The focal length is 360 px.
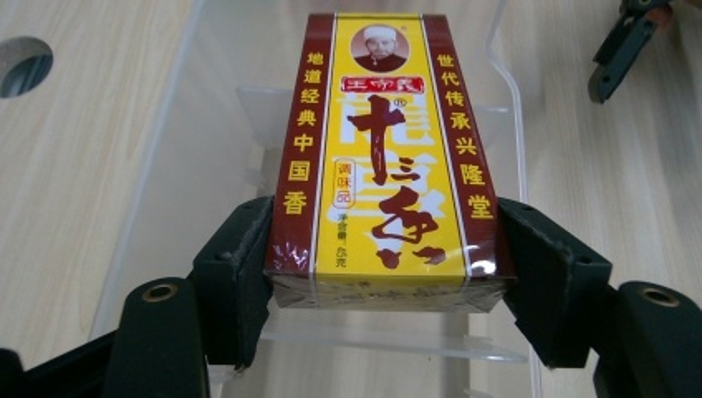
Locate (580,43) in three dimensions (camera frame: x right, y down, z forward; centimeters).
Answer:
(15.9, -10.8, 24.7)

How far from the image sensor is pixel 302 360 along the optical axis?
0.184 meters

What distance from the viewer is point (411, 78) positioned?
123 millimetres

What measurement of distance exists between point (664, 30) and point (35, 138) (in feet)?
1.405

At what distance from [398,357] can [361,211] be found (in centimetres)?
12.7

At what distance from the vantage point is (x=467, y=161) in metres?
0.096

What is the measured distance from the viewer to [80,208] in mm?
211

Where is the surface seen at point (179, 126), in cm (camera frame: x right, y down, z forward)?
(-6.5, -2.7, 13.5)

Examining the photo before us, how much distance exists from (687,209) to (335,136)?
234 mm

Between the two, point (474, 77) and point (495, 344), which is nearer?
point (495, 344)

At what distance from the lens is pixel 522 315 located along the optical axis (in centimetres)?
8.1

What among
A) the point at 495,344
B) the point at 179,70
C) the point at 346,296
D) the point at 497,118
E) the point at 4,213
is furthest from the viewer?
the point at 4,213

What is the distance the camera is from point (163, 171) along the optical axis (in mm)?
127

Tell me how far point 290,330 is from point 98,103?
192 mm

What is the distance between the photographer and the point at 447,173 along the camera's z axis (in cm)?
9.4

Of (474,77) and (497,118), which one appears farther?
(474,77)

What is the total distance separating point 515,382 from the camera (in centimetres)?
18.2
